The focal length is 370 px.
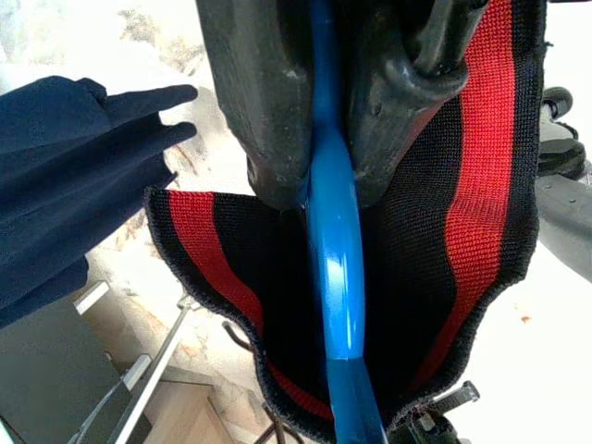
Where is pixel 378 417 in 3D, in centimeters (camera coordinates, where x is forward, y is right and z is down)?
(7.3, 1.7, 3.9)

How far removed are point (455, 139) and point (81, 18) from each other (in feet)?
3.682

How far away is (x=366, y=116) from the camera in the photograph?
2.46 inches

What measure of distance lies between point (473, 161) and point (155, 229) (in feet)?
0.281

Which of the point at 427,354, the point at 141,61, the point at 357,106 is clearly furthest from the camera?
the point at 141,61

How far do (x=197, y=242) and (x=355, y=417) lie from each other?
0.175 ft

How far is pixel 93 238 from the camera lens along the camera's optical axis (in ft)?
2.391

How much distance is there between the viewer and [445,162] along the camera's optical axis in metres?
0.100

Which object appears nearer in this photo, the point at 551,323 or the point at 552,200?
the point at 552,200

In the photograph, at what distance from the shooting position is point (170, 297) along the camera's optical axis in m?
1.312

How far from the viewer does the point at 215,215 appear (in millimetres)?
95

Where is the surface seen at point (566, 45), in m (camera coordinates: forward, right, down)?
(0.686, 0.507, -0.337)

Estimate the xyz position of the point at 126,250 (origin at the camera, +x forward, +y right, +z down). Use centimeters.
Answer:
(125.3, -58.2, 8.4)

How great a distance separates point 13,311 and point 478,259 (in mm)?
758

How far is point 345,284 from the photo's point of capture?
2.98 inches

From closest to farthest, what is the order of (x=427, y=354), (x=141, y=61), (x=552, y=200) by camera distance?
(x=427, y=354) < (x=552, y=200) < (x=141, y=61)

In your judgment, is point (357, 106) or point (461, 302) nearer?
point (357, 106)

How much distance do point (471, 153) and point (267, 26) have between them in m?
0.062

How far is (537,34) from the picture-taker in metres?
0.080

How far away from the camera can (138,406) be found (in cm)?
77.5

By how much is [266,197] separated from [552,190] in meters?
0.383

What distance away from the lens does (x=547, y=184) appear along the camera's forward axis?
14.76 inches

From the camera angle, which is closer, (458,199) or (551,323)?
(458,199)
